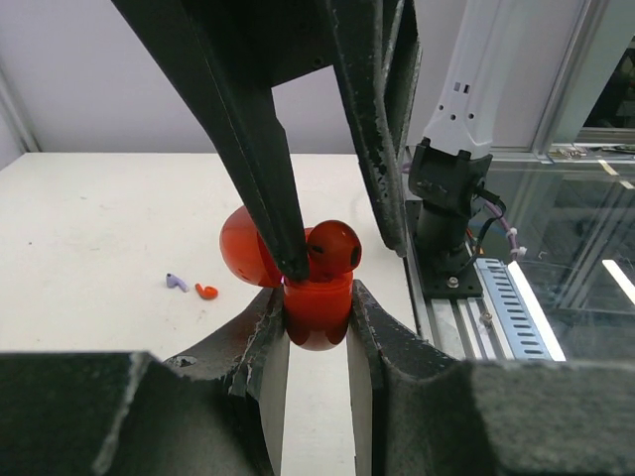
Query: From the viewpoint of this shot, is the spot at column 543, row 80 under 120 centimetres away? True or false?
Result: true
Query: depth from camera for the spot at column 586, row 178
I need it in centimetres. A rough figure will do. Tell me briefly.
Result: The depth is 74 centimetres.
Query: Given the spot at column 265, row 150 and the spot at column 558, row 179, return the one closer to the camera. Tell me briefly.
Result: The spot at column 265, row 150.
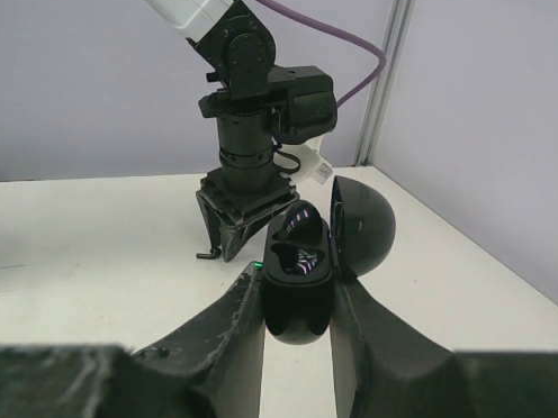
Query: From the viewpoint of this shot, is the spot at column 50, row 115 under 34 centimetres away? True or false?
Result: false
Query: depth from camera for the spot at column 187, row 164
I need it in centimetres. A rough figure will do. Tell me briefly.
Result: The depth is 84 centimetres.
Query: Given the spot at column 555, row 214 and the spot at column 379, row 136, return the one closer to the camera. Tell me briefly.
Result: The spot at column 555, row 214.
